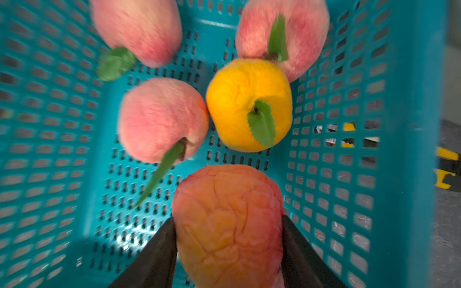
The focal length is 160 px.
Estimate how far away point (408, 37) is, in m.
0.089
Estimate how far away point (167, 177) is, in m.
0.174
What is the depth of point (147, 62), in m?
0.154
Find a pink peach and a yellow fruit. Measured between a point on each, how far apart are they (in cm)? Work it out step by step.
Pink peach: at (163, 119), depth ≈ 11.1 cm
Yellow fruit: at (249, 104), depth ≈ 12.1 cm
Difference in the image plane ≈ 6.2 cm
Depth difference = 12.1 - 11.1 = 1.0 cm
Total distance = sqrt(difference in the image plane^2 + depth difference^2) = sqrt(6.2^2 + 1.0^2) = 6.3 cm
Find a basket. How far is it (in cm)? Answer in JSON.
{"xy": [411, 99], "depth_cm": 8.3}
